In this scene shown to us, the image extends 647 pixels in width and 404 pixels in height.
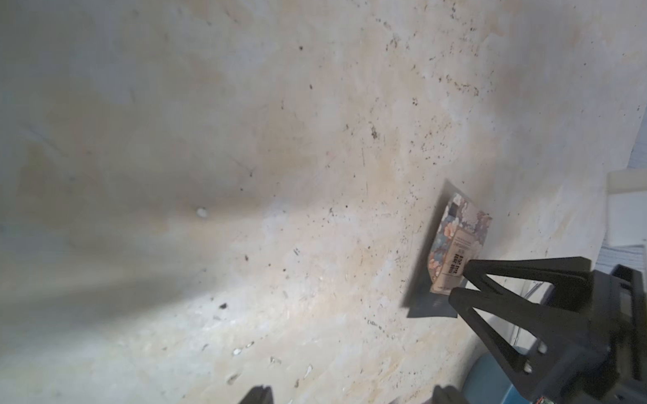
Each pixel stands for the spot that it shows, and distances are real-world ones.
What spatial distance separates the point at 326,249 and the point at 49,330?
0.343 ft

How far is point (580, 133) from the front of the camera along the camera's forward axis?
11.86 inches

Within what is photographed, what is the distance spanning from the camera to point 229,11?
10.6cm

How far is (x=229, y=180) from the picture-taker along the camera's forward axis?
0.375 ft

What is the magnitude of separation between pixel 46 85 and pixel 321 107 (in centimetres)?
8.6

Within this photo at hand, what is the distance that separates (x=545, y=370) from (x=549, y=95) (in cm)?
21.6

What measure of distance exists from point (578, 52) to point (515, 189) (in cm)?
13.3

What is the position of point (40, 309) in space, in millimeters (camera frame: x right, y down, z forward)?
(-87, 32, 91)

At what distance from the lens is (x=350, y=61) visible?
13.4 cm

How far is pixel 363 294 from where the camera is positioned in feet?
0.544

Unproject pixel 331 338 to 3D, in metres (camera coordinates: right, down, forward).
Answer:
(0.005, 0.076, 0.158)

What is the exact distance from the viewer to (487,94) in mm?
193

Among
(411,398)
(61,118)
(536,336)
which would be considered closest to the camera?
(61,118)

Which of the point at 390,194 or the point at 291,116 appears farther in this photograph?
the point at 390,194

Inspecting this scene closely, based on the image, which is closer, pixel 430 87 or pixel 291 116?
pixel 291 116

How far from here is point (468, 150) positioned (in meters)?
0.194

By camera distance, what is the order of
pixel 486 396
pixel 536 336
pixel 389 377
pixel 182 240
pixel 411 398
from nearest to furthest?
pixel 182 240
pixel 536 336
pixel 389 377
pixel 411 398
pixel 486 396

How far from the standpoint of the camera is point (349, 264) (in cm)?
15.5

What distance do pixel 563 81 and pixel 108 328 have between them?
1.186 feet

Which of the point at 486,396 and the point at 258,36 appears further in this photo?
the point at 486,396

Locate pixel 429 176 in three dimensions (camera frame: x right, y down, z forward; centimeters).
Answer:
(6.8, -1.4, 17.7)

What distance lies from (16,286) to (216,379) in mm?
77

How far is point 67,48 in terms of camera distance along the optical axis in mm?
87
